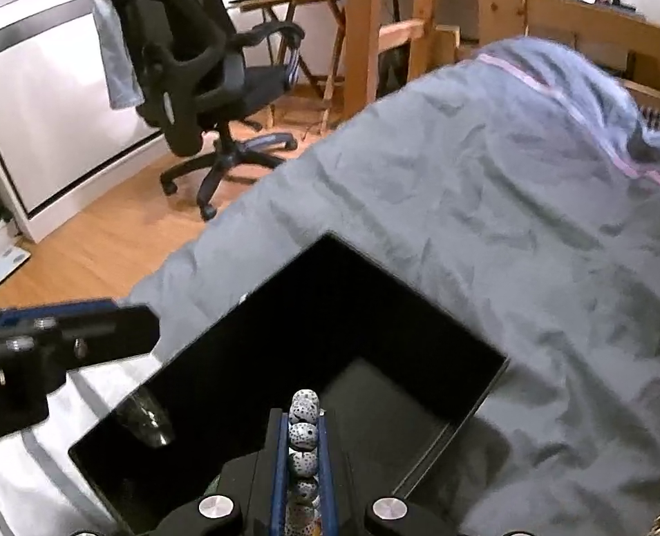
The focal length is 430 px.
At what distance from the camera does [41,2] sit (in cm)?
126.2

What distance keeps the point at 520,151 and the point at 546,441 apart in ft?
0.925

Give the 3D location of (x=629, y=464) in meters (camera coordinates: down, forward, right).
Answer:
(0.103, 0.179, 0.173)

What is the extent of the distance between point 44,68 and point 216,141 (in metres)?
0.889

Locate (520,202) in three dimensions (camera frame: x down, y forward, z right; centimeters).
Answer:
(-5.9, 33.8, 16.2)

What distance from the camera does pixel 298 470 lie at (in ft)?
0.330

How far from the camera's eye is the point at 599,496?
17.4 centimetres

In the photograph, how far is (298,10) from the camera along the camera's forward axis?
83.24 inches

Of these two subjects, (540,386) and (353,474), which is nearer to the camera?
(353,474)

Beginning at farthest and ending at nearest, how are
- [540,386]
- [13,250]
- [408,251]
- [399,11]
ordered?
1. [399,11]
2. [13,250]
3. [408,251]
4. [540,386]

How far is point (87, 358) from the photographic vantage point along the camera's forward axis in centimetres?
11.2

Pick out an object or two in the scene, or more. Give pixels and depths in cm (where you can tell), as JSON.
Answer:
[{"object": "speckled bead bracelet", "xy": [303, 436]}, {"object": "box", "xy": [326, 243], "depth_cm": 22.8}]

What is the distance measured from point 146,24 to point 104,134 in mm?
860

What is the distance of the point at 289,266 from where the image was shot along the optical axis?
0.215 metres

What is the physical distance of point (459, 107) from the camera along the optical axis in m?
0.402

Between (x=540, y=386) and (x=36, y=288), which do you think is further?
(x=36, y=288)

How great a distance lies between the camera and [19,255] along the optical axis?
149.6 cm

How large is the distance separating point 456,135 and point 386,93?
1762mm
